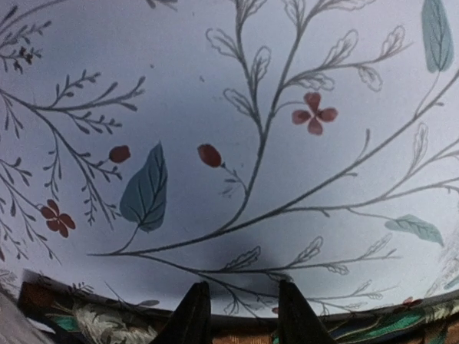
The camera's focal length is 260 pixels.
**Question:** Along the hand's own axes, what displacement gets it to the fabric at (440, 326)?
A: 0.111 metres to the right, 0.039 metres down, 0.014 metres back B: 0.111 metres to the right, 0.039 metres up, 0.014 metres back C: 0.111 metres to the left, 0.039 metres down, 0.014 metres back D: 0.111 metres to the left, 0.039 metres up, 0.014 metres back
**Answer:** A: 0.111 metres to the right, 0.039 metres down, 0.014 metres back

